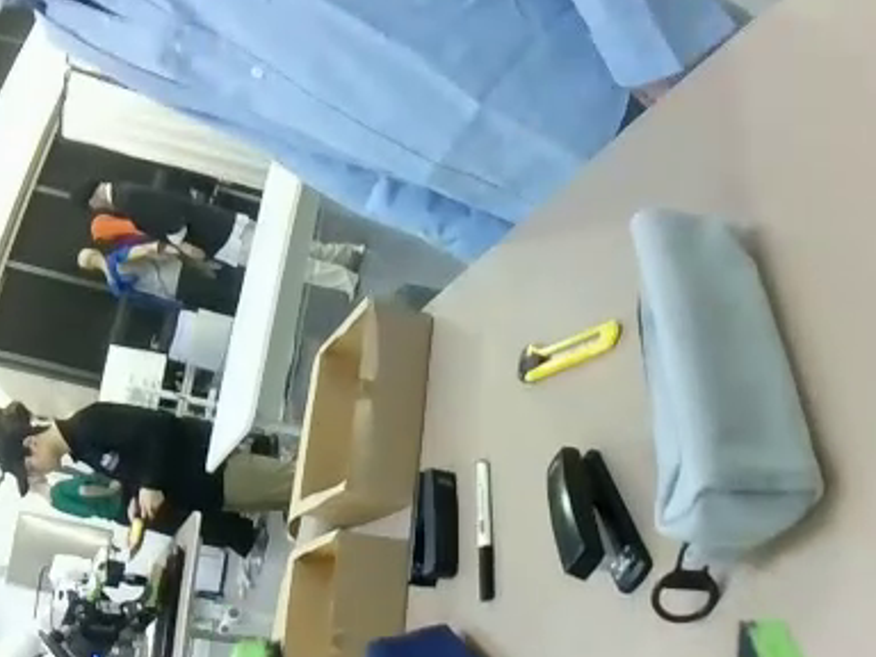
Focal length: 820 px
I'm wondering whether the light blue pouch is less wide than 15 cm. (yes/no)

Yes

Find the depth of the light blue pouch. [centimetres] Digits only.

41.5

